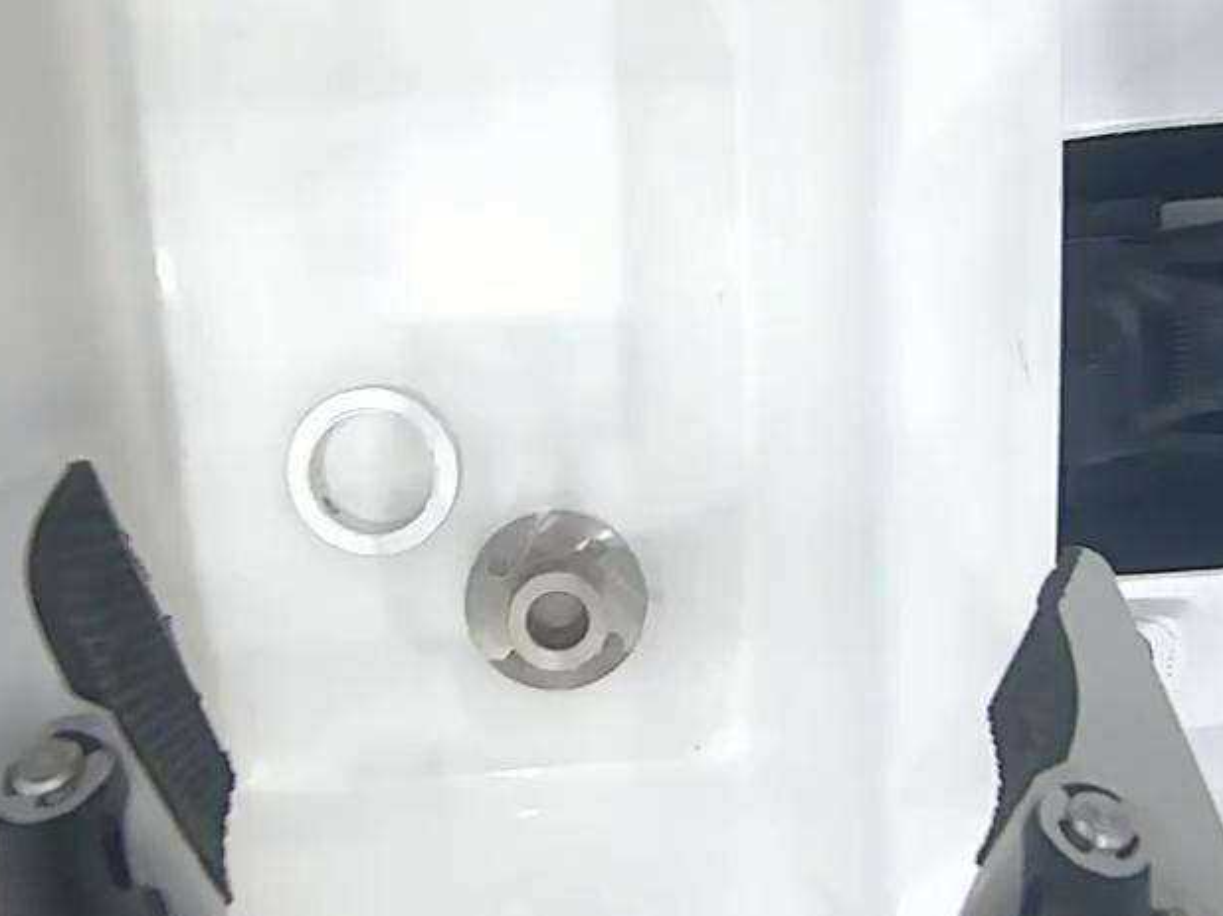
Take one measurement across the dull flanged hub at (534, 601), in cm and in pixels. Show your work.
True size: about 5.6 cm
Edge pixels: (464, 601), (648, 601)
Size in the image = 648 - 464 = 184 px
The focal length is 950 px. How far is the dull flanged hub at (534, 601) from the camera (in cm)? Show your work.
Distance = focal length * true size / size in the image = 950 * 5.6 / 184 = 28.9 cm
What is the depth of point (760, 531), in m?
0.300
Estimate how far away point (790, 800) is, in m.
0.294
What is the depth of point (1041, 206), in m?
0.283
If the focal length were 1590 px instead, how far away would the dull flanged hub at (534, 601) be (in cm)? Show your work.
Distance = focal length * true size / size in the image = 1590 * 5.6 / 184 = 48.4 cm
